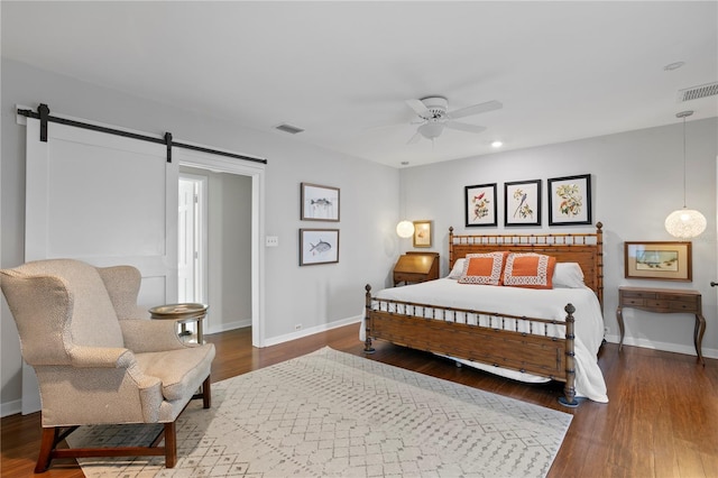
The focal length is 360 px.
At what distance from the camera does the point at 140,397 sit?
6.42ft

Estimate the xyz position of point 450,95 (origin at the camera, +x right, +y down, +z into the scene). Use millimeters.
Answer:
(844, -1320, 3283)

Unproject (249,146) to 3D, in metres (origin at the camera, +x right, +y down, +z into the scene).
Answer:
(-1.30, -1.10, 4.24)

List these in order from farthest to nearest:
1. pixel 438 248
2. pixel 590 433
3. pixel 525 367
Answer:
pixel 438 248, pixel 525 367, pixel 590 433

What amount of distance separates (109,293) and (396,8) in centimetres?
273

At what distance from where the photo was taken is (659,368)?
3.58 metres

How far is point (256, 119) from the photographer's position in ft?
13.0

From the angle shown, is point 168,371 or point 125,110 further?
point 125,110

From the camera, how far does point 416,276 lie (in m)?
5.89

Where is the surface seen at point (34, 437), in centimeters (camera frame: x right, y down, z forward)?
(-217, 132, 238)

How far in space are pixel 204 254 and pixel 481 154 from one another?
4433 millimetres

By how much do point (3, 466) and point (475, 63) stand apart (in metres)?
4.01

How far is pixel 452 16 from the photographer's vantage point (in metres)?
2.16

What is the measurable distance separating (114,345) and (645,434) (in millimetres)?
3574

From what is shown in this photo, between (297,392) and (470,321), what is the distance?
1.71 metres

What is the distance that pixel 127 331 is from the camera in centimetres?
255

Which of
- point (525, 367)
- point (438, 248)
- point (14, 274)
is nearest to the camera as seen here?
point (14, 274)

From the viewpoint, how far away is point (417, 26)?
7.41 ft

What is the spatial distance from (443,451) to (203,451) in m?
1.47

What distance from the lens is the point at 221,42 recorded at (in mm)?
2439

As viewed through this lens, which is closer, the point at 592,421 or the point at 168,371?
the point at 168,371

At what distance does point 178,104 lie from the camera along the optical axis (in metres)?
3.52

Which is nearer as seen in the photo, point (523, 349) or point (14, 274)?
point (14, 274)
